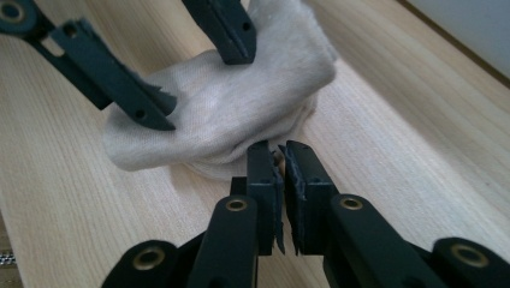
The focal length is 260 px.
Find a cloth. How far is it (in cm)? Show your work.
Position in the image: (247, 103)
Edges: (136, 170), (322, 32)
Apparent size = √((322 - 136)² + (170 - 32)²) = 232 px
Physical size ≈ 7.7 cm
Depth = focal length × physical size / apparent size = 260 × 7.7 / 232 = 8.6 cm
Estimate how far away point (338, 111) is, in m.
0.121
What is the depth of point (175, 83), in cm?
9.6
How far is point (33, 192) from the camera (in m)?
0.123
